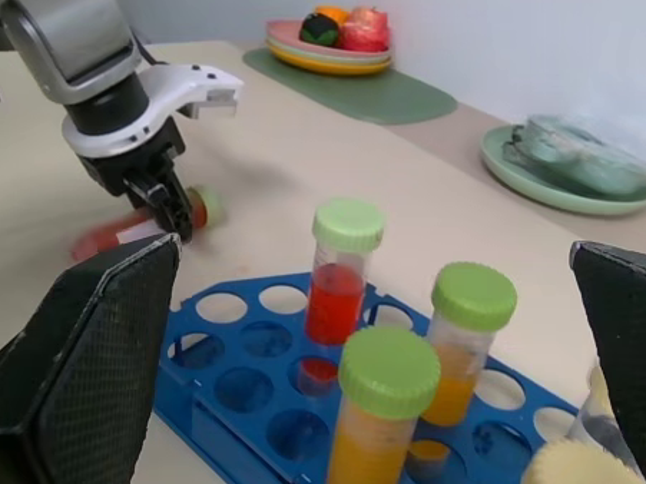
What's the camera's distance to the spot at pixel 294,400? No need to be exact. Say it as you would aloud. Eleven inches
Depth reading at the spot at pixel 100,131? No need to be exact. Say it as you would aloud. Thirteen inches
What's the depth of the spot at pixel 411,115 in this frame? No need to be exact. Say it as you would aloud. Twenty-nine inches
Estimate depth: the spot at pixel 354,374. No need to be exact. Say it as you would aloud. Seven inches
